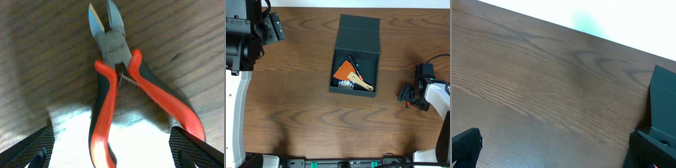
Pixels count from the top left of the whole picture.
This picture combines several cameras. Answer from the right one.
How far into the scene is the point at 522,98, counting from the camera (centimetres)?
around 47 cm
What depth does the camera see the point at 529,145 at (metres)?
around 0.43 m
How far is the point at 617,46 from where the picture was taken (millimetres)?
around 558 mm
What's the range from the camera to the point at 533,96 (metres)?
around 0.48 m
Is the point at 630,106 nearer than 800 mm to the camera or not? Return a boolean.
true
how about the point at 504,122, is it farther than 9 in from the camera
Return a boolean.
true
